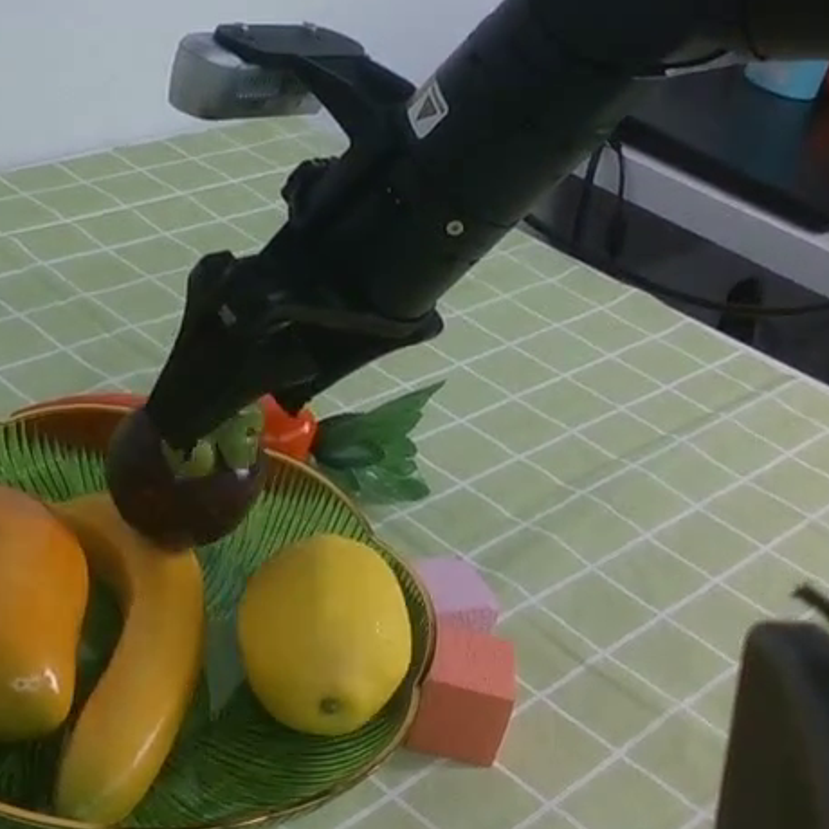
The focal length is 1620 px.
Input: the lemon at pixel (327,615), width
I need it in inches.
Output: 2.5 inches
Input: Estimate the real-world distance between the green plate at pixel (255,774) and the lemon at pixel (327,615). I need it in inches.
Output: 2.5 inches
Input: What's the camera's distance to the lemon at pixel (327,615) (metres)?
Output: 0.590 metres
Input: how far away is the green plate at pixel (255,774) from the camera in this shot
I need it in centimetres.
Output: 58.8 centimetres
